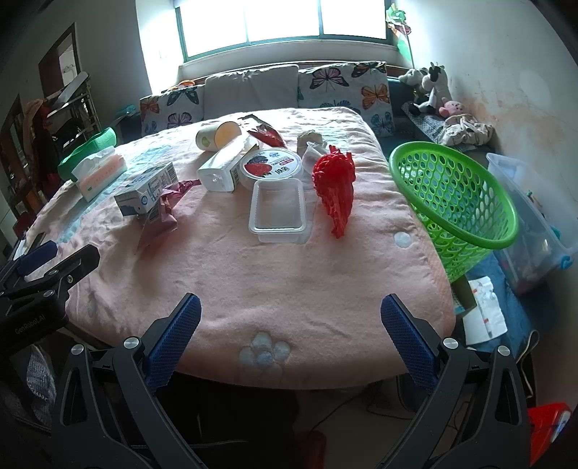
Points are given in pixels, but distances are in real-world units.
Question: how far the spot at [389, 127] from the spot at [195, 97]
Answer: It comes to 1214 millimeters.

Question: Is the spot at [389, 127] farther from the camera than the spot at [478, 280], or is it the other way around?
Answer: Farther: the spot at [389, 127]

Question: Report the depth value at the spot at [371, 359].
Answer: Close to 154 millimeters.

Question: Pick the farther one: the spot at [434, 177] or the spot at [195, 97].
Answer: It's the spot at [195, 97].

Question: What's the depth of the spot at [288, 92] in this frame?
Answer: I'd estimate 1093 millimeters.

Question: Can you tell how far the spot at [339, 124] is from the camera?
Answer: 501 millimeters or so.

Question: How far would I have to move to get from the spot at [339, 124] to the spot at [478, 280] in a straight line?
Answer: Approximately 588 millimeters.

